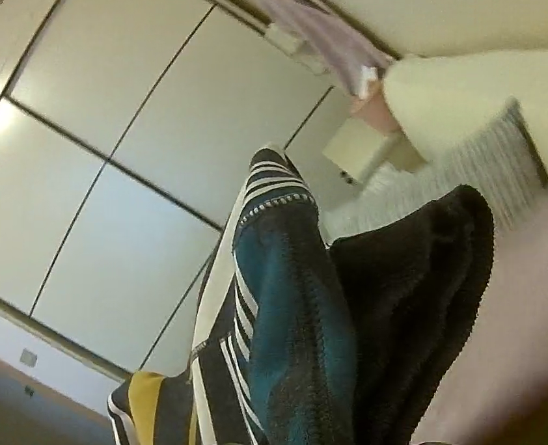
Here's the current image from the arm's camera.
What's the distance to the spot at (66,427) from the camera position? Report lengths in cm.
Roughly 274.4 cm from the viewpoint.
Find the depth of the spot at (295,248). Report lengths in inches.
That's 3.6 in.
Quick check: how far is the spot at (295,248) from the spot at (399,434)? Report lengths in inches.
They're about 1.7 in apart.
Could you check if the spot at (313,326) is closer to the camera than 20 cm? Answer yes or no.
yes
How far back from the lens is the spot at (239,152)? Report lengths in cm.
Somewhere near 198.5 cm.
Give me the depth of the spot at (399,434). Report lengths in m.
0.086 m.
